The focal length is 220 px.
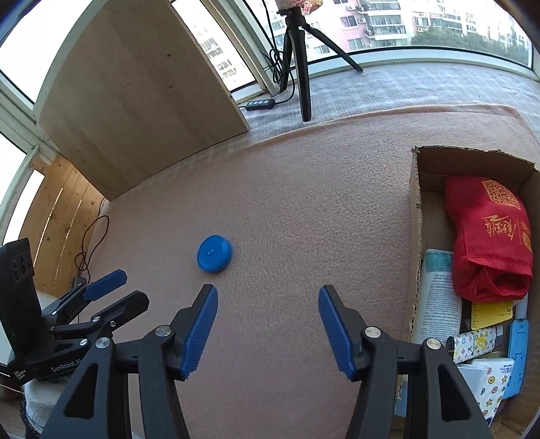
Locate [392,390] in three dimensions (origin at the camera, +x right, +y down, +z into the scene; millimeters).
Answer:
(36, 48, 40)

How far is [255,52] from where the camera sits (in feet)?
1.070

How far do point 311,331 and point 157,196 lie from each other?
0.413 m

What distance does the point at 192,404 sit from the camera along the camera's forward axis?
0.620 feet

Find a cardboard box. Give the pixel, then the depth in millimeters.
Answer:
(416, 207), 135 millimeters

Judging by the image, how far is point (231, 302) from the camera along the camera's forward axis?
9.39 inches

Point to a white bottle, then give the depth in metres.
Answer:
(439, 299), 0.124 metres

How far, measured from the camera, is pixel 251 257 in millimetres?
256

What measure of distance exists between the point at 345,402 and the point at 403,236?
170 millimetres

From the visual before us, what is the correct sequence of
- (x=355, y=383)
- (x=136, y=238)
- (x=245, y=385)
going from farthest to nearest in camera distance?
(x=136, y=238) > (x=245, y=385) > (x=355, y=383)

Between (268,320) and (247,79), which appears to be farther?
(247,79)

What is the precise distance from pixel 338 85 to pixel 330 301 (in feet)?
1.343

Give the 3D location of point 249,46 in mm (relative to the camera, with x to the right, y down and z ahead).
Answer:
(-37, -329, 313)

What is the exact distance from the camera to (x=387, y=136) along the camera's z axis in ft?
0.816

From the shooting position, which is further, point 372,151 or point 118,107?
point 118,107

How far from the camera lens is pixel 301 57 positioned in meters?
0.269

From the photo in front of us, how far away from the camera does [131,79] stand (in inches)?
11.42

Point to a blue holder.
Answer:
[516, 355]

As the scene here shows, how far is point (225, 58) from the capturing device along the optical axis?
0.388 m

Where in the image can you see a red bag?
(485, 235)

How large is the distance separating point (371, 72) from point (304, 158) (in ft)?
0.887
